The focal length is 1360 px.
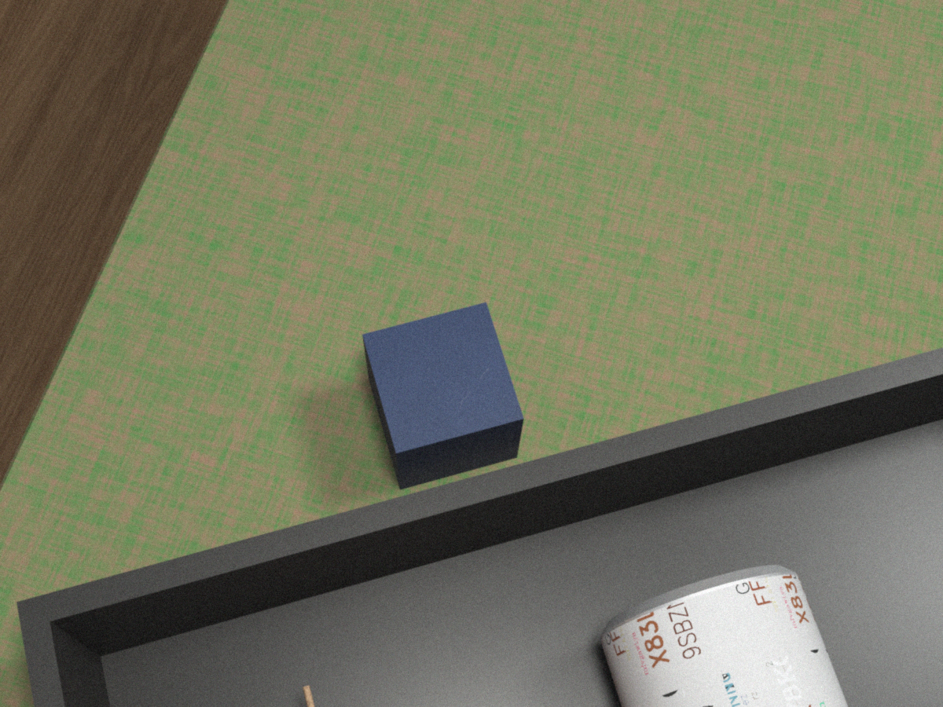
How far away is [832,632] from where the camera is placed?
0.52 m

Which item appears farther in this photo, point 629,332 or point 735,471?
point 629,332

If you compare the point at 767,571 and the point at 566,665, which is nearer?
the point at 767,571

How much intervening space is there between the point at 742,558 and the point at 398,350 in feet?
0.52

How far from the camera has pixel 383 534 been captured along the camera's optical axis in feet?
1.53

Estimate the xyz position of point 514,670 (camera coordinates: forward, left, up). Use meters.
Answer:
(0.515, -0.016, -0.120)

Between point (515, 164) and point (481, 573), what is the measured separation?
18.4 cm

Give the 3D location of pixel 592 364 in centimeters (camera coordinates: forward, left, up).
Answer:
(56.5, -5.0, -0.4)

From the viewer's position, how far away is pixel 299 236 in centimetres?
58.4

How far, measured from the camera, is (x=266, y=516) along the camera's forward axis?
1.766ft

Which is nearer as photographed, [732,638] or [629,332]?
[732,638]

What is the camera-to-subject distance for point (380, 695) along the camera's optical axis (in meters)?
0.51

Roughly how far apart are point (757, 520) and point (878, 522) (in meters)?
0.05

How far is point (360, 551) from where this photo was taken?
48.0 centimetres

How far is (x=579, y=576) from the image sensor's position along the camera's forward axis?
0.53 m

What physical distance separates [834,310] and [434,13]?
0.741 feet

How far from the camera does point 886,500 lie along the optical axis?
543mm

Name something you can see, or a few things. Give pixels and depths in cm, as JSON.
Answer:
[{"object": "block", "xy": [443, 395], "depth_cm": 50.6}]
